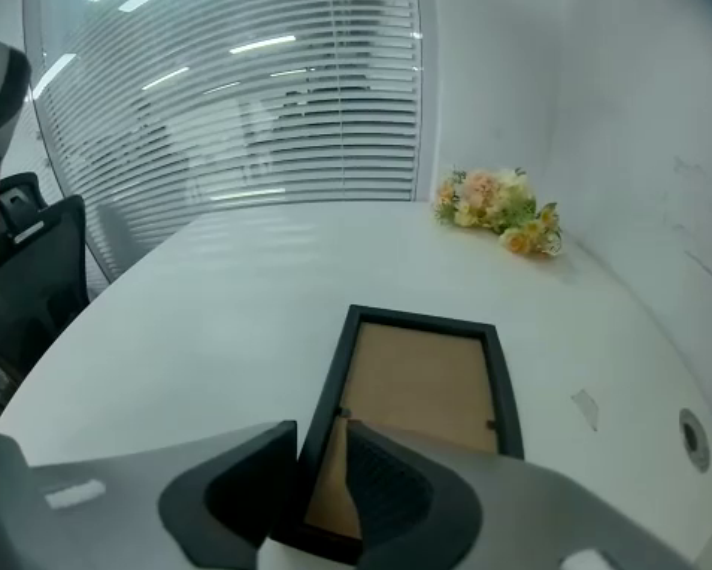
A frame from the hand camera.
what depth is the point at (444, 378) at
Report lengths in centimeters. Maybe 13.8 centimeters.
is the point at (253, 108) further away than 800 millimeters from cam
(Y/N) N.
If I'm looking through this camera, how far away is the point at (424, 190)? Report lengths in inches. Its depth is about 19.2 inches.
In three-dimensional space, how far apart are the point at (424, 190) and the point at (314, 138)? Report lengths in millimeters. Around 263 millimeters, point to point.
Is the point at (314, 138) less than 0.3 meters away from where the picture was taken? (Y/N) N.
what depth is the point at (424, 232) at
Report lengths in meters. Looks like 0.349 meters.
